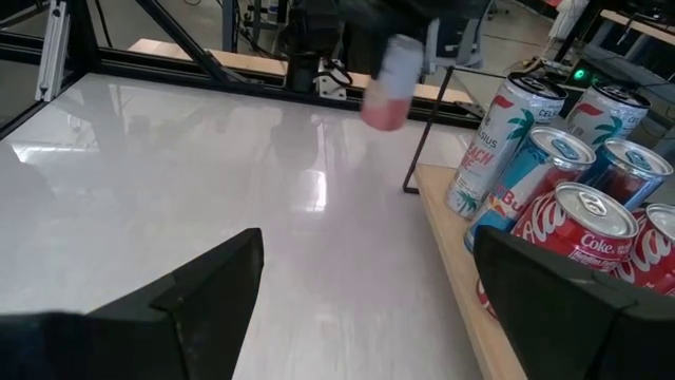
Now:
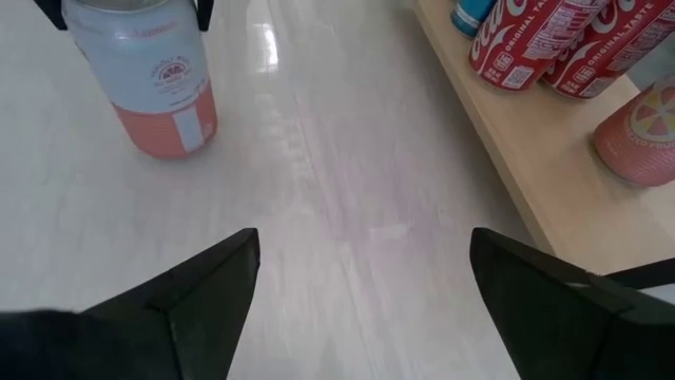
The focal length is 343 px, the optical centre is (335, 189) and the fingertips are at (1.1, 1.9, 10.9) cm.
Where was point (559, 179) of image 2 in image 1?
out of view
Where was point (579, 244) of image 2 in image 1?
out of view
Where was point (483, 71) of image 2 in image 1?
[488, 305]
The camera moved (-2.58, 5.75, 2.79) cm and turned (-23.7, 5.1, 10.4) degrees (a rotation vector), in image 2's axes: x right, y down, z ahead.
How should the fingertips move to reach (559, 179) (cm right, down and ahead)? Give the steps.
Match in image 1: out of view, so can't triangulate
Depth by eye ≈ 25.3 cm
Right of the camera ≈ 16.7 cm
Down from the camera ≈ -0.7 cm
From the fingertips = (right, down, depth) − fingertips = (16.7, -0.7, 25.3) − (1.1, 1.9, 10.9) = (15.6, -2.6, 14.4) cm
If I closed now, would that point be between the fingertips? no
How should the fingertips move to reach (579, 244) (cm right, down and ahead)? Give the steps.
Match in image 1: out of view, so can't triangulate
Depth by eye ≈ 22.7 cm
Right of the camera ≈ 16.3 cm
Down from the camera ≈ 3.7 cm
From the fingertips = (right, down, depth) − fingertips = (16.3, 3.7, 22.7) − (1.1, 1.9, 10.9) = (15.2, 1.8, 11.8) cm
If I closed now, would that point be between the fingertips? no
